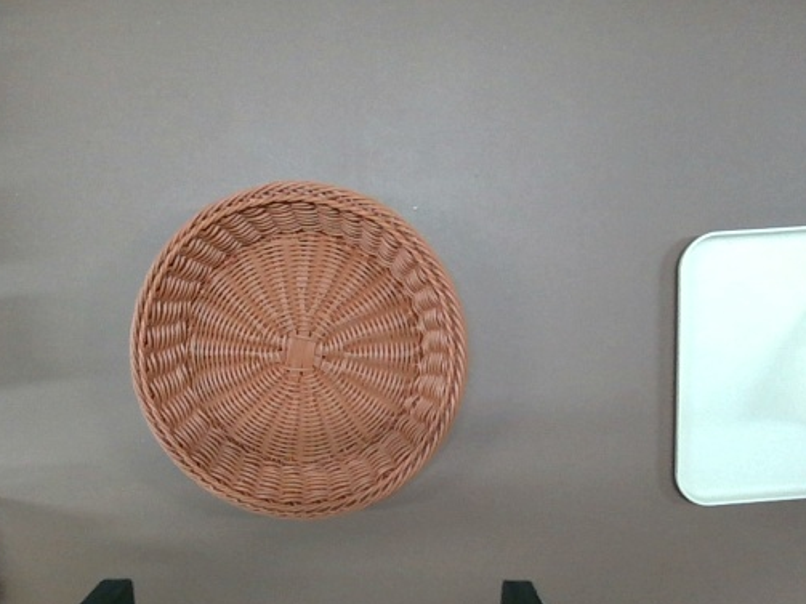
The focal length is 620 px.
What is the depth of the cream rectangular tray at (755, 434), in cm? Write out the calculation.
Real size ≈ 26.4 cm
Opposite edges: (776, 229), (776, 499)
Apparent size = 499 − 229 = 270 px
Distance from the camera = focal length × real size ÷ apparent size = 620 × 26.4 ÷ 270 = 60.6 cm
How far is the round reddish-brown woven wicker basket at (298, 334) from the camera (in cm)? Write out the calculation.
Real size ≈ 29.0 cm
Opposite edges: (298, 183), (298, 516)
Apparent size = 516 − 183 = 333 px
Distance from the camera = focal length × real size ÷ apparent size = 620 × 29.0 ÷ 333 = 54.0 cm
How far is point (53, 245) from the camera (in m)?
0.577
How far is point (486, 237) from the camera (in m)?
0.578
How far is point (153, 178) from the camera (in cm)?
56.7
